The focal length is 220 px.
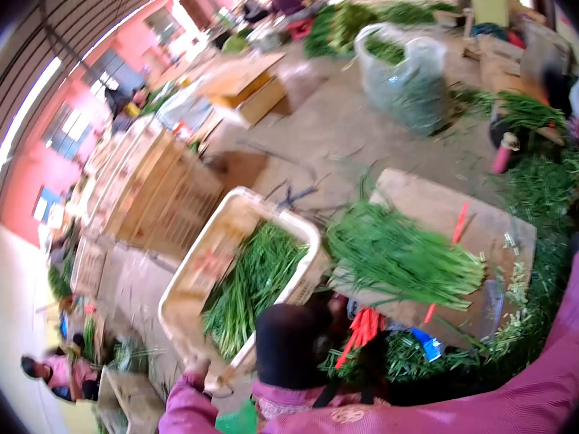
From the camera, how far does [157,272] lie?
1.52 m

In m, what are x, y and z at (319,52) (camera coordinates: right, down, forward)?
(0.309, -1.744, 1.868)

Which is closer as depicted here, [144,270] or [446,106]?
[446,106]

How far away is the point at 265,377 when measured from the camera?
16.39 inches

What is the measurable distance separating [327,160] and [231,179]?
663mm

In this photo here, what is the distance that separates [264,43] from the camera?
8.187ft

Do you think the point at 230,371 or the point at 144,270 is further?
the point at 144,270

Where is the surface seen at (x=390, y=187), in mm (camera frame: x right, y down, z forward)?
(327, -95, 660)

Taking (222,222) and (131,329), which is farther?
(131,329)

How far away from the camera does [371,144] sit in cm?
114.8

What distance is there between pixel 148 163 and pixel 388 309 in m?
1.25

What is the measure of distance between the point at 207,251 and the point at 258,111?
1.23 meters

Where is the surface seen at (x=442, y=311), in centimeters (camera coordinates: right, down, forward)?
(40.3, 25.0, 44.5)

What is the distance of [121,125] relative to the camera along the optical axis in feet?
8.40

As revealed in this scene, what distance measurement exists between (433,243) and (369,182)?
59.8 centimetres

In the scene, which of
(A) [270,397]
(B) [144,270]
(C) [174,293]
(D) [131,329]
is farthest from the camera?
(B) [144,270]

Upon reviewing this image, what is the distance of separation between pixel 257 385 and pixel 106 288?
227.5 cm

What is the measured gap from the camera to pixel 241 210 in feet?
3.05

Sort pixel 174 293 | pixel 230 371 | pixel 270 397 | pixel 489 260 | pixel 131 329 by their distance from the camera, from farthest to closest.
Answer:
pixel 131 329 → pixel 174 293 → pixel 230 371 → pixel 489 260 → pixel 270 397

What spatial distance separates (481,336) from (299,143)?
138.9cm

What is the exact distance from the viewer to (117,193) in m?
0.86

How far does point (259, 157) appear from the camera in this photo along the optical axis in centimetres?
150.0

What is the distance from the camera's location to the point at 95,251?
2017 mm
